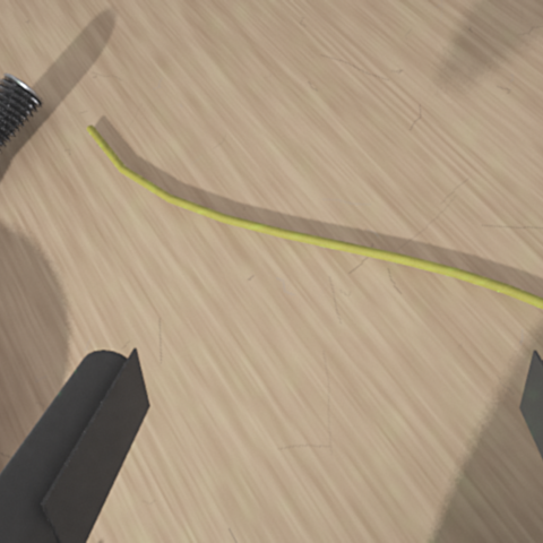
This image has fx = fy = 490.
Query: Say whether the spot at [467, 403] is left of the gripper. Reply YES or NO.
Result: NO
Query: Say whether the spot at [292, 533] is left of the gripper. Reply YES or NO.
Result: YES
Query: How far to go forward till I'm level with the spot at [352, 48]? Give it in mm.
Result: Around 164 mm forward.
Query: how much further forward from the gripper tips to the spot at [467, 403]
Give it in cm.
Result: 3.4 cm forward.
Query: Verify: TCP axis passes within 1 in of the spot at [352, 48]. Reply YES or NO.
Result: NO
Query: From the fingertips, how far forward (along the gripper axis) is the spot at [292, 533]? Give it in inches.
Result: 0.3 in ahead.
